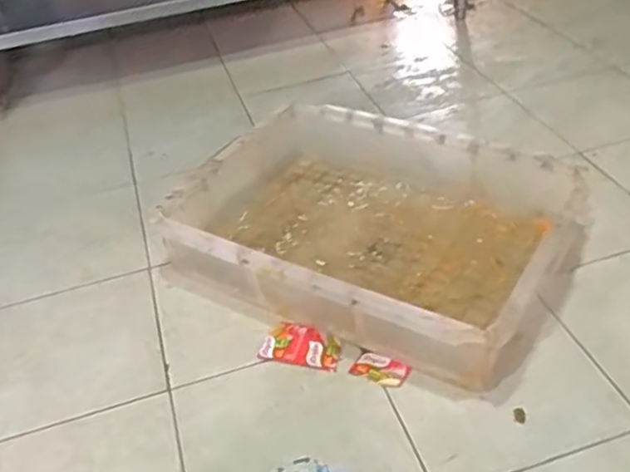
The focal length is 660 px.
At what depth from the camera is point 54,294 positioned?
122.4cm

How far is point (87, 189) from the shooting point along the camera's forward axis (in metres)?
1.483

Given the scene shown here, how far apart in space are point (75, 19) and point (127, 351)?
1.085 metres

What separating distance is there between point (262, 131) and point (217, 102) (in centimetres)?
37.7

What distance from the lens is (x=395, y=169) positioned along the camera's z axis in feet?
4.397

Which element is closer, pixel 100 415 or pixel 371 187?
pixel 100 415

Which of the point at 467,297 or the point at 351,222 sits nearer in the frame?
the point at 467,297

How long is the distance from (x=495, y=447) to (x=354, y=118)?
744 mm

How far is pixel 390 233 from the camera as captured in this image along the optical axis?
4.061 feet

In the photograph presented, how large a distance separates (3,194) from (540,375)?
1184 millimetres

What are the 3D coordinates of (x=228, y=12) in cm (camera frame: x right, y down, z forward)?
(-27.8, -71.6, 212.4)

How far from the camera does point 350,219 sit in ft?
4.201

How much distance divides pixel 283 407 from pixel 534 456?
35.1cm

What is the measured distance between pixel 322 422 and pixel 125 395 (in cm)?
30.9

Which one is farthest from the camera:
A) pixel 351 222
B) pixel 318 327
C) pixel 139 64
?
pixel 139 64

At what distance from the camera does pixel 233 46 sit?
2.172 meters

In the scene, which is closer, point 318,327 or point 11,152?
point 318,327

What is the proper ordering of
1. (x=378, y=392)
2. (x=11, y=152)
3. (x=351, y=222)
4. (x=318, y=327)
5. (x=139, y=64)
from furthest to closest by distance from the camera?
(x=139, y=64), (x=11, y=152), (x=351, y=222), (x=318, y=327), (x=378, y=392)

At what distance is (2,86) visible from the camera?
6.832 ft

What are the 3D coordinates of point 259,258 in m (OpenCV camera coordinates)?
(-0.088, 0.035, 1.053)

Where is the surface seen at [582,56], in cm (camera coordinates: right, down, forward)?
(71.5, -48.2, 177.9)

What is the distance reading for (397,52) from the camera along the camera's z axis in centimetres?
186.4

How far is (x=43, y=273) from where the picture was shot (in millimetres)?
1268
